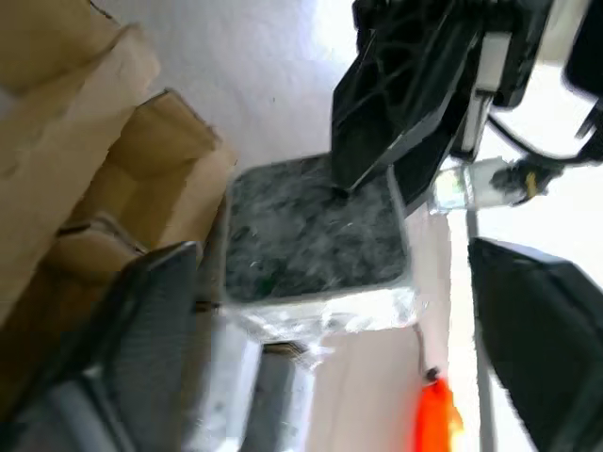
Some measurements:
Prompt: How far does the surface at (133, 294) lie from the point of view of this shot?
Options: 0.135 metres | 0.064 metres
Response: 0.064 metres

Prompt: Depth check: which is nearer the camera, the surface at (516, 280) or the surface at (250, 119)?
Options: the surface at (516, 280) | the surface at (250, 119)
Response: the surface at (516, 280)

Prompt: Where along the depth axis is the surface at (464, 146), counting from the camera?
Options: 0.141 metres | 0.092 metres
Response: 0.141 metres

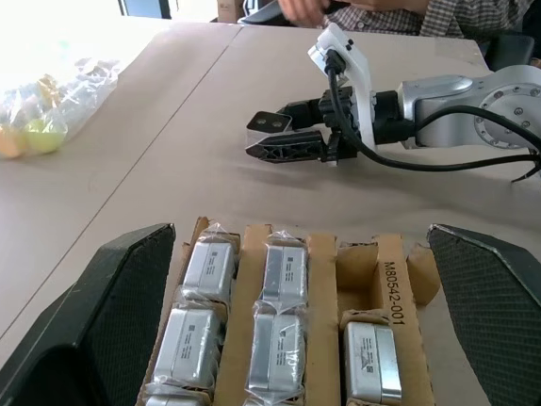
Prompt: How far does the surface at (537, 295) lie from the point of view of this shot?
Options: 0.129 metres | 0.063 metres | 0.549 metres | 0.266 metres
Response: 0.063 metres

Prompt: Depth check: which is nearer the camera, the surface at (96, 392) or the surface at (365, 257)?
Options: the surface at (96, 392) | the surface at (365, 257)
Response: the surface at (96, 392)

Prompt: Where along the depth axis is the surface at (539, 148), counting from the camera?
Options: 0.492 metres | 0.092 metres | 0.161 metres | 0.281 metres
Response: 0.281 metres

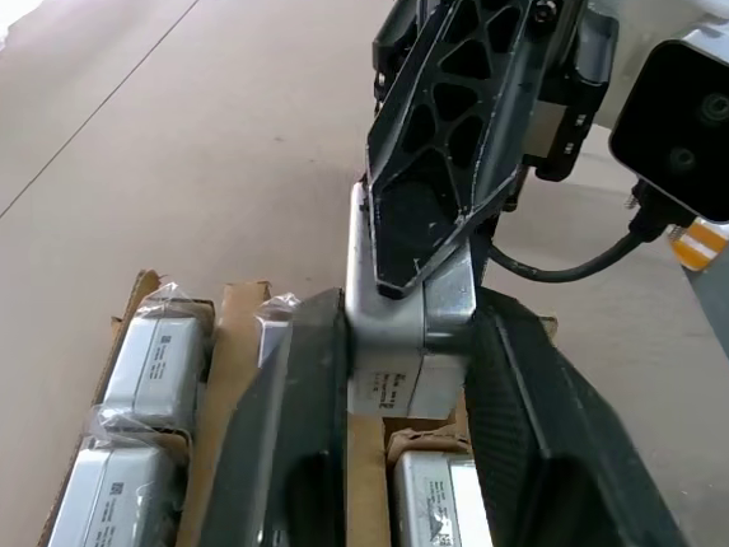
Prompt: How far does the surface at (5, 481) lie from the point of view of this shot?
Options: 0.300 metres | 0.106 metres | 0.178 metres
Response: 0.178 metres

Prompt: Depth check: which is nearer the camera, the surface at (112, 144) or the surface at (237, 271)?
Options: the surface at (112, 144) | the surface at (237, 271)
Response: the surface at (237, 271)

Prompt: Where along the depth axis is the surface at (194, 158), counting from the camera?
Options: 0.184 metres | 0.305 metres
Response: 0.305 metres

